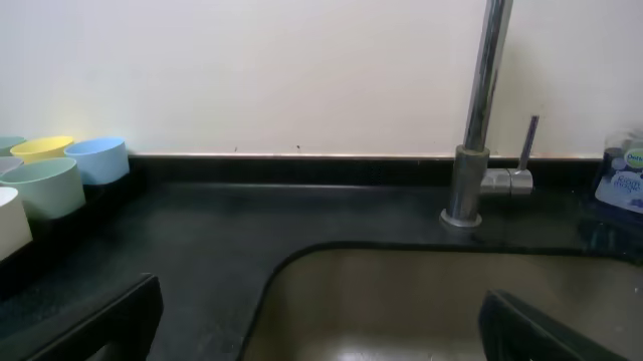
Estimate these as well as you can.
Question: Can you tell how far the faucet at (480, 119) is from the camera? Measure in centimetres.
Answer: 36.2 centimeters

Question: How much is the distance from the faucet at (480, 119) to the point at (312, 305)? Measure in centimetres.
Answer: 26.7 centimeters

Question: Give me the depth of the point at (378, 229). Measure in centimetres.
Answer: 40.4 centimeters

